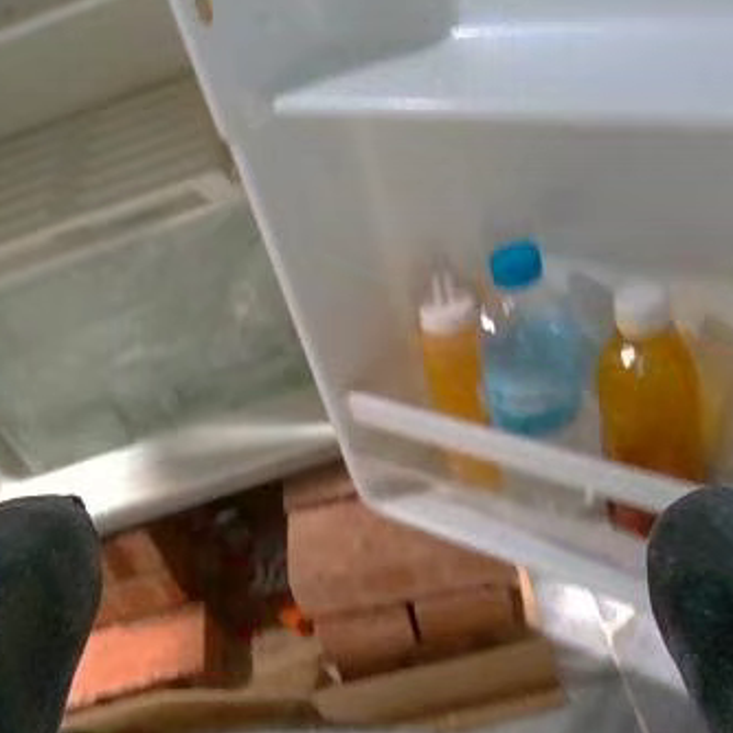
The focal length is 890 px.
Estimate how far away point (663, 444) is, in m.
0.51
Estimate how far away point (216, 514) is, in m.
1.06
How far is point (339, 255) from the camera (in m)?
0.55
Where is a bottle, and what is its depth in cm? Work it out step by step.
Location: (648, 380)
Edge pixels: (597, 387), (696, 379)
Size in pixels = sqrt((696 - 597)^2 + (387 - 379)^2) = 99 px
Physical size: about 5.5 cm
Distance from the camera = focal length * physical size / size in pixels = 890 * 5.5 / 99 = 49.4 cm
